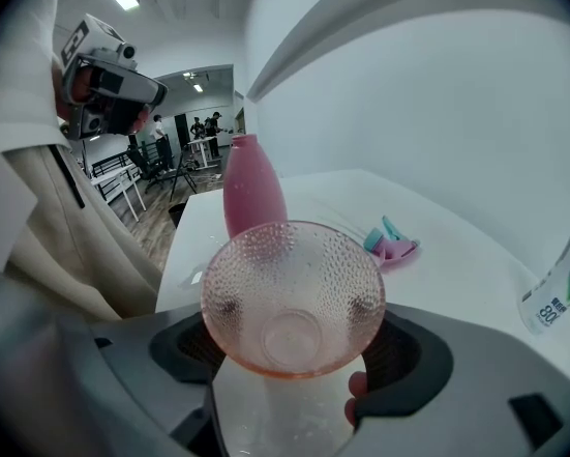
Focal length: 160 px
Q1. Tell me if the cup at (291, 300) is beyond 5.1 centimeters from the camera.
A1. Yep.

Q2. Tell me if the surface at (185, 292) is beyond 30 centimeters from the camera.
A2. Nope.

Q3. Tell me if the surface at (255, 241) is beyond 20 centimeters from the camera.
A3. Nope.

